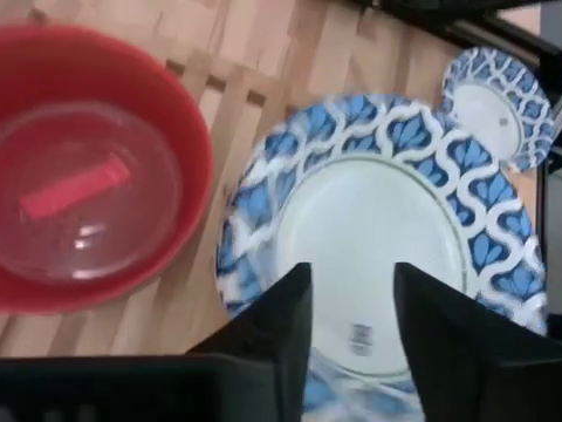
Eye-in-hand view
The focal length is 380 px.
Operator: Could you work out how far sideways the hand needs to shift to line up with the red bowl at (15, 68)? I need it in cm. Format: JSON Count left as positive.
Robot: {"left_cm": 14.2}
Operator: What forward distance along the gripper's axis separates the fingertips from the red bowl? I need it in cm. Format: JSON
Robot: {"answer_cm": 7.7}
Operator: Work out whether, in its camera frame, the gripper shifts up or down to point straight at the red bowl. Format: JSON
Robot: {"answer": "up"}
